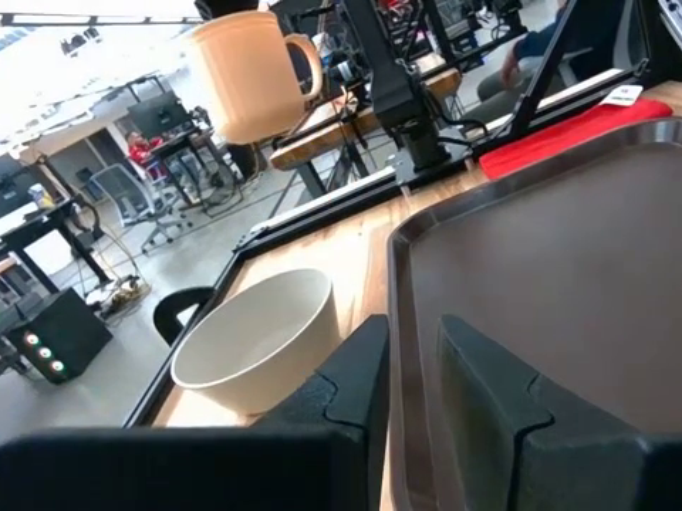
If you want to line up with the white bowl at (264, 339), is it a left or a right move?

Left

With 33 centimeters more along my pointing direction, would I still be short of the tray at (627, 260)? (yes/no)

No

Should the TCP slide left or right to align with the tray at (627, 260)?

Right

Along the gripper frame's vertical axis, how far is the white bowl at (264, 339) from where the gripper points?

Down by 20.3 centimeters

Tell me how much farther the gripper must advance to line up with the white bowl at (264, 339).

About 35.2 centimeters

